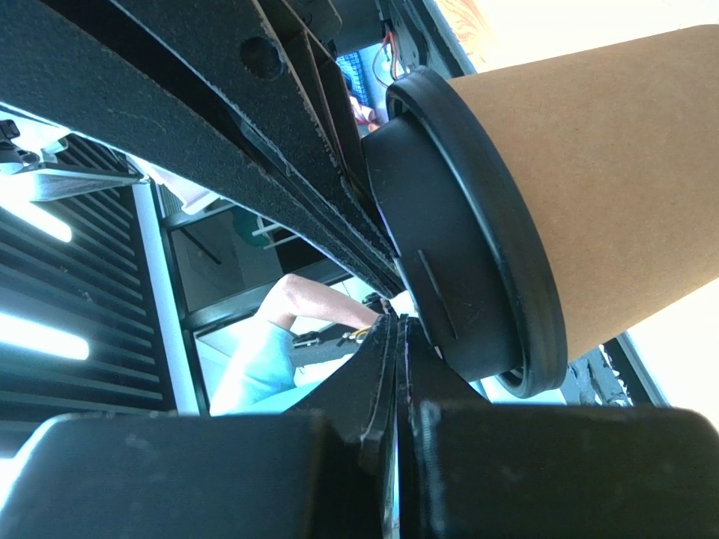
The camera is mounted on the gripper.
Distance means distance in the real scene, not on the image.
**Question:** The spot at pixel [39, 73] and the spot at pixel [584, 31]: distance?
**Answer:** 0.19m

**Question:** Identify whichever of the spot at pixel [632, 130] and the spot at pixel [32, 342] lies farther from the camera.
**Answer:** the spot at pixel [32, 342]

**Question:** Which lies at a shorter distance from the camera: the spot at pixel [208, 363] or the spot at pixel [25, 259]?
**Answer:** the spot at pixel [25, 259]

